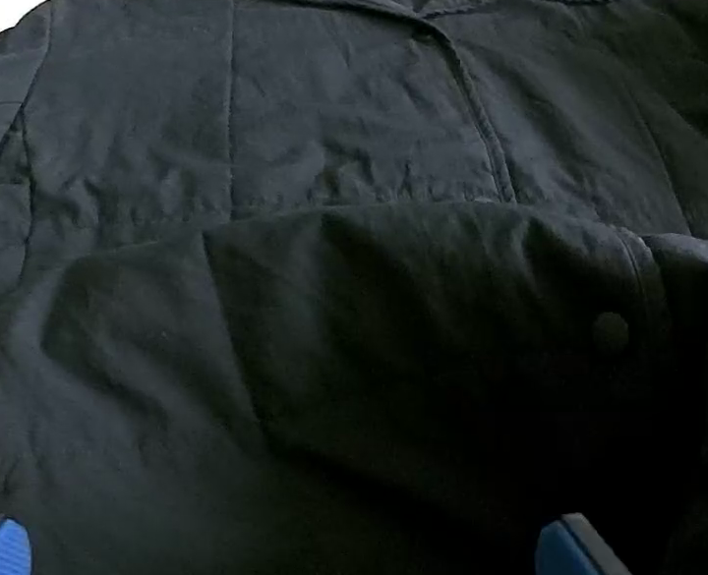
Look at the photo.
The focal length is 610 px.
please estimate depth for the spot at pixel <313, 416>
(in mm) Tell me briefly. Estimated at 218mm.
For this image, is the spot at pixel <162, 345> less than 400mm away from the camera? yes
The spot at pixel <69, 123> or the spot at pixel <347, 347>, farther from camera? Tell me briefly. The more distant is the spot at pixel <69, 123>.
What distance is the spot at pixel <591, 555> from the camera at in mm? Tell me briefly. Maybe 92mm.
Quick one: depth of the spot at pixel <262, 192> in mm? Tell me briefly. About 341mm.
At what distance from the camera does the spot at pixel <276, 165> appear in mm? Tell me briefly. 350mm or so.
